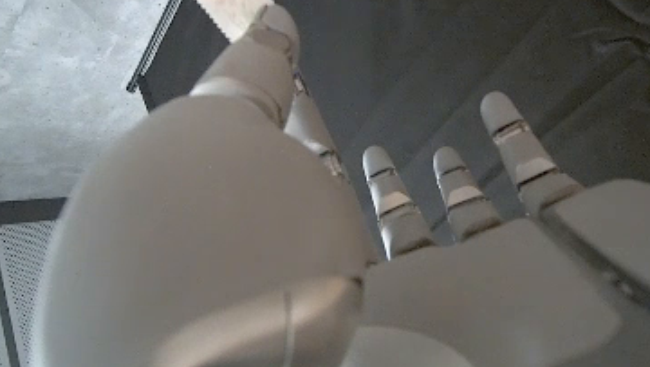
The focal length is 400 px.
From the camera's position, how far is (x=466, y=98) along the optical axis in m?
0.490

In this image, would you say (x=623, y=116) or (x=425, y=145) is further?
(x=425, y=145)

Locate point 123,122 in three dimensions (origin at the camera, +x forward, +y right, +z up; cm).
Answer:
(127.3, -60.3, 17.7)

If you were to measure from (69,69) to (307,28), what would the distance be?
28.55 inches

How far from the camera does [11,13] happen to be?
0.890m

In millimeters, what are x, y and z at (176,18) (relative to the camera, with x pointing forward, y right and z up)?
(931, -336, 348)

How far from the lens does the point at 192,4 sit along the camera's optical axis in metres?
0.883

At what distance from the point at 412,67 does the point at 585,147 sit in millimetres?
233

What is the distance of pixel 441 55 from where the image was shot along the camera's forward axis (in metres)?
0.509

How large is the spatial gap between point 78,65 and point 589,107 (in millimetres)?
1128

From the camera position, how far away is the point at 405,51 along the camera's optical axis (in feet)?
1.778

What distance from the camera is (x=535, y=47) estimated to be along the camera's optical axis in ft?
1.441

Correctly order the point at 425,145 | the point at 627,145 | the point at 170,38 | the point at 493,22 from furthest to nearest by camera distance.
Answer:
the point at 170,38, the point at 425,145, the point at 493,22, the point at 627,145

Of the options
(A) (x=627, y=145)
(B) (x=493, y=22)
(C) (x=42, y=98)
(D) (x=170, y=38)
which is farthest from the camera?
(C) (x=42, y=98)

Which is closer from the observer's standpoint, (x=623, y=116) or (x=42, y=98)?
(x=623, y=116)

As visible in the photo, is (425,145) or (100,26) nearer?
(425,145)

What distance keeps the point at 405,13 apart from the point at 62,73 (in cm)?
92.1

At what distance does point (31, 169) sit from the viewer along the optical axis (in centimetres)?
125.9

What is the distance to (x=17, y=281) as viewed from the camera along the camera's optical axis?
119.7 centimetres

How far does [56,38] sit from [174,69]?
291 millimetres

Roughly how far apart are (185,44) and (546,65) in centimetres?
75.4

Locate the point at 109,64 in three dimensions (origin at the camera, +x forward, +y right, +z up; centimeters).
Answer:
(108.8, -55.7, 29.0)

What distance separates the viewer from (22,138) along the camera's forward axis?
1154mm
